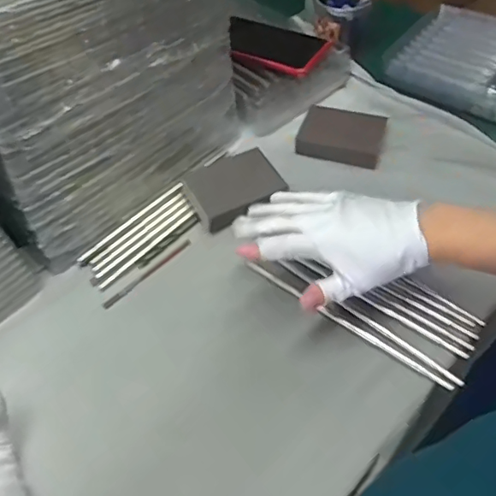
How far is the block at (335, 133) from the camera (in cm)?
65.3
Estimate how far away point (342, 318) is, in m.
0.493
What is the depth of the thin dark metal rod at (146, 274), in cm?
56.2
